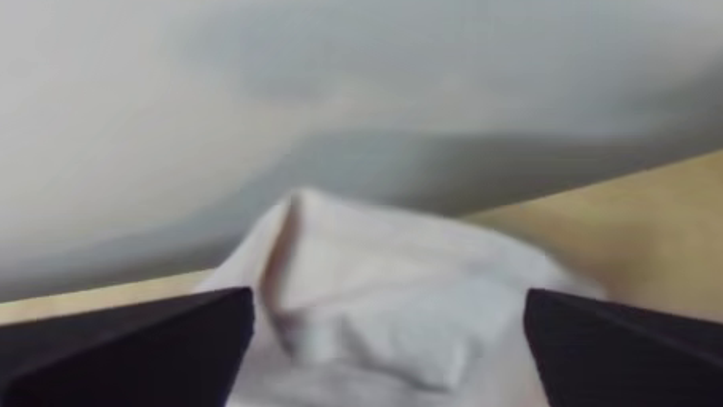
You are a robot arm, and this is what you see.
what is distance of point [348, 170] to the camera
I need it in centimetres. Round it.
27 cm.
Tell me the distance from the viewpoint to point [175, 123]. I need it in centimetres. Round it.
23 cm.
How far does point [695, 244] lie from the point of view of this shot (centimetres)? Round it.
19 cm.
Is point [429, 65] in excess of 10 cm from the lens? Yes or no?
Yes.
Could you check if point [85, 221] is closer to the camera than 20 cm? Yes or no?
No.
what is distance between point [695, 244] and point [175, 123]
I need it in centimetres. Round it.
23 cm.
